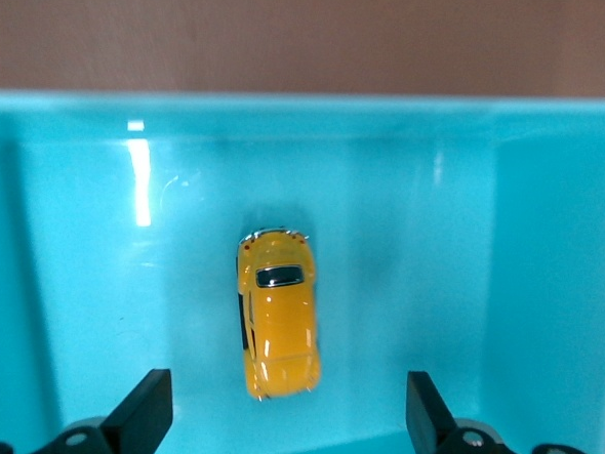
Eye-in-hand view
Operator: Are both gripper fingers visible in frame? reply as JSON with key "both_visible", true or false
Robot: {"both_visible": true}
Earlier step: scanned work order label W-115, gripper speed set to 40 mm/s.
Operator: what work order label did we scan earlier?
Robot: The scanned work order label was W-115.
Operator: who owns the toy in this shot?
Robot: Can't tell who owns it from a photo.
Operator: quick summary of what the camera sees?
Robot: A yellow toy car sits in a shiny blue plastic bin, with two black gripper fingers at the bottom edge and a brown surface behind the bin.
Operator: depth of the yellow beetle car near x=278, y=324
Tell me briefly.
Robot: It's roughly 213 millimetres from the lens.
